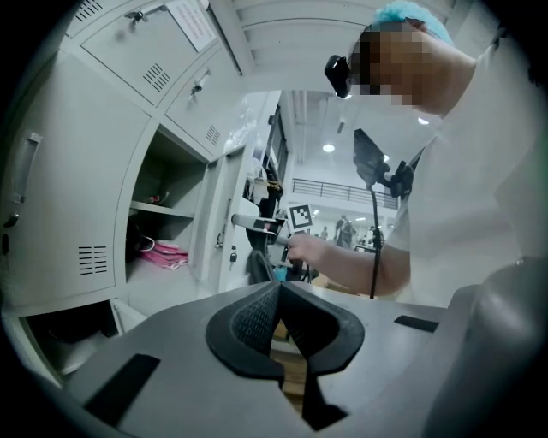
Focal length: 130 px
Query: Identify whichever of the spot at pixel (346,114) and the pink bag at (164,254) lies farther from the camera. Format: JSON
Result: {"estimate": "spot at pixel (346,114)"}
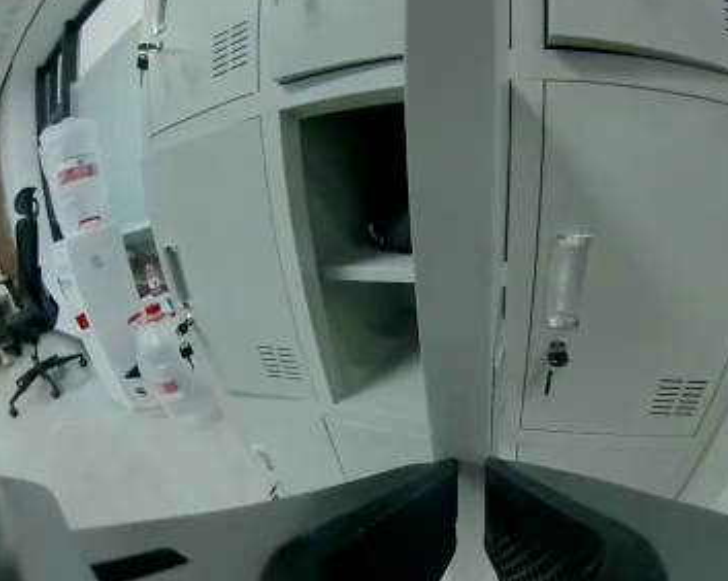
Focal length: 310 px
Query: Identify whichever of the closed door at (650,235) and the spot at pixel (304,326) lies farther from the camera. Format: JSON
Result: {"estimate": "spot at pixel (304,326)"}
